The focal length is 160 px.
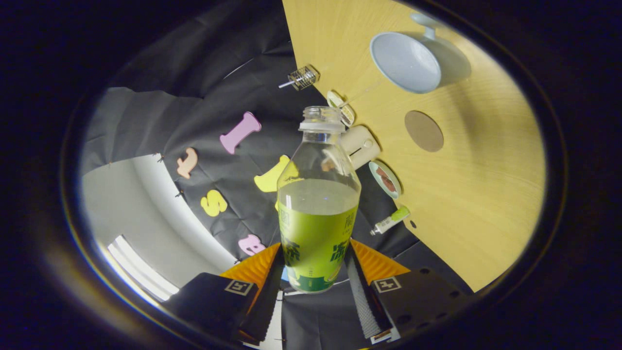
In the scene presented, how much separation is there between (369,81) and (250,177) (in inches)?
33.00

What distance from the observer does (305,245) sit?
0.096 meters

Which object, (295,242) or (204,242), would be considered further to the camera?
(204,242)

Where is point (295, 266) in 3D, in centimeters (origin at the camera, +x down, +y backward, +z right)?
(8.3, -10.8, -1.6)

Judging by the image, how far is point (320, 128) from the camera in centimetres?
9.6

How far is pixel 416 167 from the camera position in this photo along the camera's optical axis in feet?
1.451

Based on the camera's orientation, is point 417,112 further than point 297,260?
Yes

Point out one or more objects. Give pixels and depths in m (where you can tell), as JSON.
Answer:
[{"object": "cream cylinder", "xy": [360, 145], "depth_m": 0.562}, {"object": "pale blue-grey cup", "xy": [406, 61]}, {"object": "bottle", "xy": [318, 204], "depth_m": 0.089}, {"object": "table", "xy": [486, 194]}, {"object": "small tube", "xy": [390, 220], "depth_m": 0.633}, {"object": "coaster", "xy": [423, 131], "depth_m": 0.280}]

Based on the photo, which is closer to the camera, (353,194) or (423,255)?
(353,194)

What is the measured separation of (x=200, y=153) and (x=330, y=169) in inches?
45.07

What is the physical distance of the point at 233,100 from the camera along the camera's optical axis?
775 mm

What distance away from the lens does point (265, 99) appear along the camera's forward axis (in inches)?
30.37

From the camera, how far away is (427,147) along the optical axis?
30.9 centimetres

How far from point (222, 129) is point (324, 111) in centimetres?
99.7

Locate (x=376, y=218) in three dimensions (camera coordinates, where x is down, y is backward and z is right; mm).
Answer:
(276, -857, 367)

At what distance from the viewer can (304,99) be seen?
29.75 inches

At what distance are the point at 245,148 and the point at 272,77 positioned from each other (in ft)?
1.735

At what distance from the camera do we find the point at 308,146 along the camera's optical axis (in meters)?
0.098
